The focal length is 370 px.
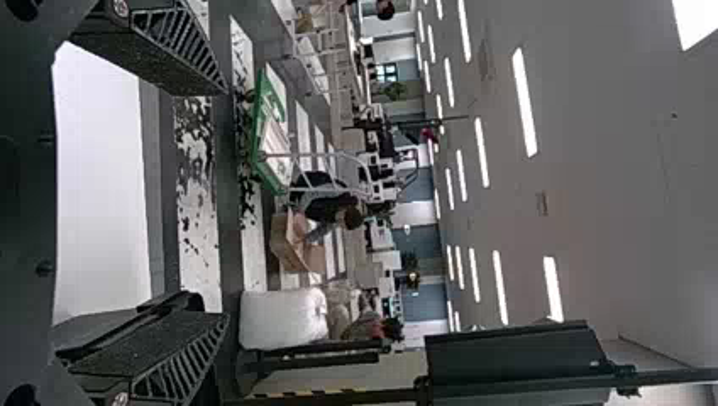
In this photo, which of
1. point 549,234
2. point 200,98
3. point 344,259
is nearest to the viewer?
point 200,98

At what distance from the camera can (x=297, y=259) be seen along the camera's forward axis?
125.28 inches

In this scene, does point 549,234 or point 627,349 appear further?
point 549,234

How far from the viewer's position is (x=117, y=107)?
0.521 m

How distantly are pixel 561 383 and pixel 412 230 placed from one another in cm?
1144.5

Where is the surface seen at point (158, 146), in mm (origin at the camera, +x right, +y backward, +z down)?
(-996, -1765, -267)

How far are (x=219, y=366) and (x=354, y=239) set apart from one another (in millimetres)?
5384

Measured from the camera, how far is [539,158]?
412.6 cm

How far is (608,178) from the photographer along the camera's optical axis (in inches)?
110.02

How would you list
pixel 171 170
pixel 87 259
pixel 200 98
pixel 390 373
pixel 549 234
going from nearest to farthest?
pixel 87 259 → pixel 171 170 → pixel 200 98 → pixel 390 373 → pixel 549 234

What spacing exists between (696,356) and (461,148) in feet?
21.958

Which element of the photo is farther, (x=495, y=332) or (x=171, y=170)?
(x=171, y=170)

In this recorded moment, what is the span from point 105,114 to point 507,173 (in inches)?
212.50

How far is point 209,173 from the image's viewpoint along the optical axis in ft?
7.285

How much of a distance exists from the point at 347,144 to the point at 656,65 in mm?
5155

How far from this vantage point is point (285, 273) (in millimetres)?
3441

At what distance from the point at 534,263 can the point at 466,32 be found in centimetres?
437.9

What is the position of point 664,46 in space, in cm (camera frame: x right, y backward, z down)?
(172.6, -210.0, -89.4)

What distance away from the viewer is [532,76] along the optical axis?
4.052m

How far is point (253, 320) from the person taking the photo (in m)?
2.312

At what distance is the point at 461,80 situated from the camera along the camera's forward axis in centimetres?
756.1

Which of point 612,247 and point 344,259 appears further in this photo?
point 344,259

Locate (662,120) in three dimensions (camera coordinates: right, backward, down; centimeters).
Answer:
(176.6, -215.9, -47.8)
